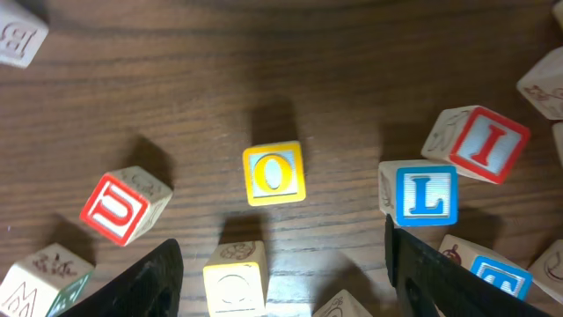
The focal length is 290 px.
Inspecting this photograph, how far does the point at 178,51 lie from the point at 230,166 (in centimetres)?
7.7

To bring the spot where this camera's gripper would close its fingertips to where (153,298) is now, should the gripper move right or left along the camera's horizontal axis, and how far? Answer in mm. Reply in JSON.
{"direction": "left", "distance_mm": 35}

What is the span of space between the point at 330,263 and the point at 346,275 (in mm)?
12

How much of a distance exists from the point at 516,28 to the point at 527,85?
35 millimetres

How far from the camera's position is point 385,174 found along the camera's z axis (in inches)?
6.20

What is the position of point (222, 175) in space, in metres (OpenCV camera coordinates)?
(-0.035, 0.012, 0.178)

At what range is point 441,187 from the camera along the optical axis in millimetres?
141

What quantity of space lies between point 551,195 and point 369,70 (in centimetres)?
13.1

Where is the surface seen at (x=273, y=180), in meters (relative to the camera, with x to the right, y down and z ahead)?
(-0.003, 0.012, 0.146)

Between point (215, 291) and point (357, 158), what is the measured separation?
0.110 metres

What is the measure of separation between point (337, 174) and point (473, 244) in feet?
0.289

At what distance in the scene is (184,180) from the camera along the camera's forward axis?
180 mm

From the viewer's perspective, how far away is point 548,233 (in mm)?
171

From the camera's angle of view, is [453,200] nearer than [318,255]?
Yes

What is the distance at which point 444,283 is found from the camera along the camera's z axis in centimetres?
6.9

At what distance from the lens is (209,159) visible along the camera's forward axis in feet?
0.583

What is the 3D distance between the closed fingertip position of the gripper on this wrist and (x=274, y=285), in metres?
0.100

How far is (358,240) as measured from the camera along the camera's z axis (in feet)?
0.581

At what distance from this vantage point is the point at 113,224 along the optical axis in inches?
5.99

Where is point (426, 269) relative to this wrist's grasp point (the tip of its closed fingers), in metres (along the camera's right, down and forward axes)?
(0.040, -0.005, -0.019)

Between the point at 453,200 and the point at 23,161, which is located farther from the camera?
the point at 23,161

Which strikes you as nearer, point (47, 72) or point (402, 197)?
point (402, 197)

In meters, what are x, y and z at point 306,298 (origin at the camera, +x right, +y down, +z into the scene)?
(0.018, 0.091, 0.182)

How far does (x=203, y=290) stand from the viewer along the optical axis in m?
0.185

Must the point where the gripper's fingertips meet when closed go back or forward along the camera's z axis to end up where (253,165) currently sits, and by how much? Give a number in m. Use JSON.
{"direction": "forward", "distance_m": 0.051}
